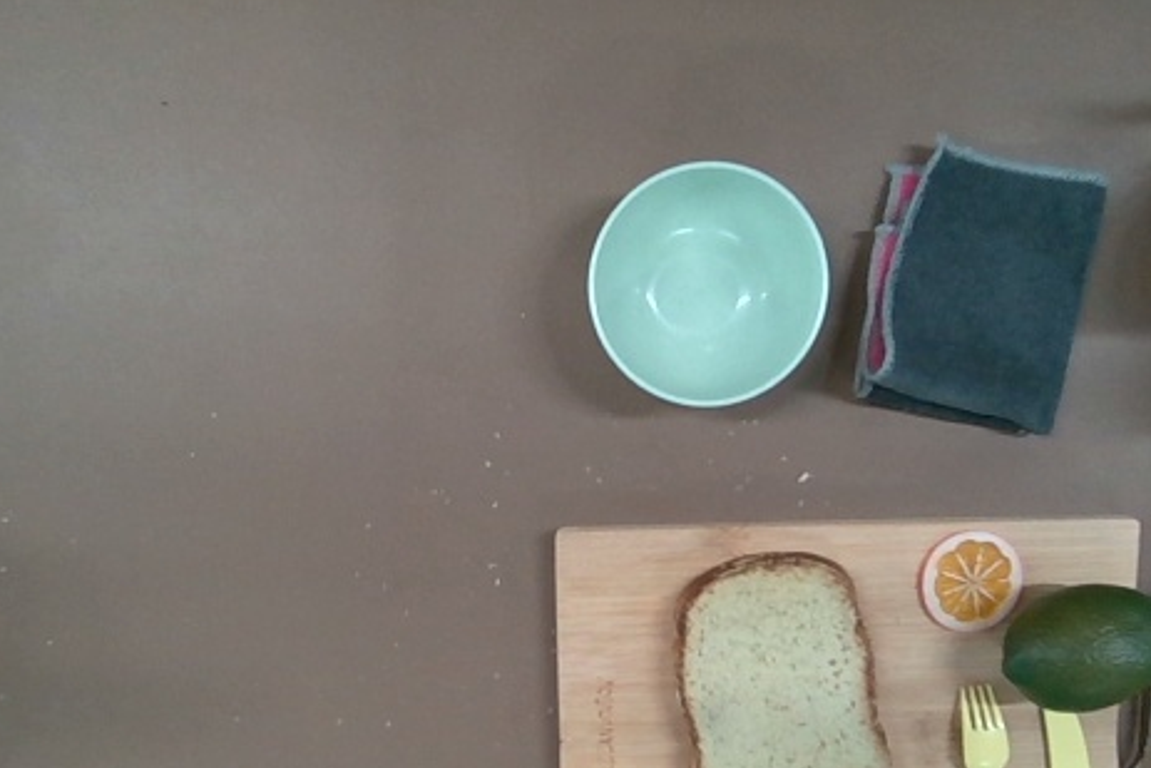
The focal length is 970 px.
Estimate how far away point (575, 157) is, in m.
0.523
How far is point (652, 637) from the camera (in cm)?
55.0
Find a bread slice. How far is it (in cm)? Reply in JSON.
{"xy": [774, 654], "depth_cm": 52.5}
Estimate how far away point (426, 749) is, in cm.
57.5
